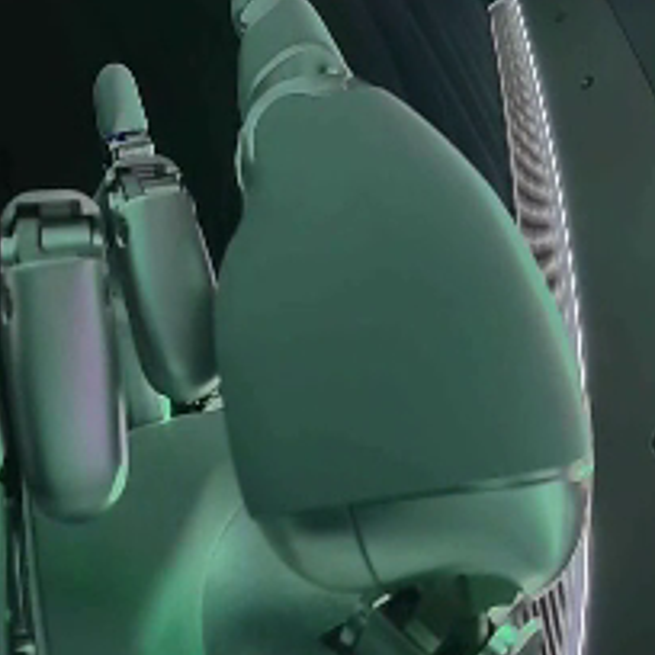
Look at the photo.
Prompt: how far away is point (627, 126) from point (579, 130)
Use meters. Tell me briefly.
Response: approx 0.25m

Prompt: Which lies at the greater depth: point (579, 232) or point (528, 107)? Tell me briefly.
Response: Point (528, 107) is the more distant one.

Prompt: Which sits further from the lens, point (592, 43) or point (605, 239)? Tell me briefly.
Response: That's point (592, 43).

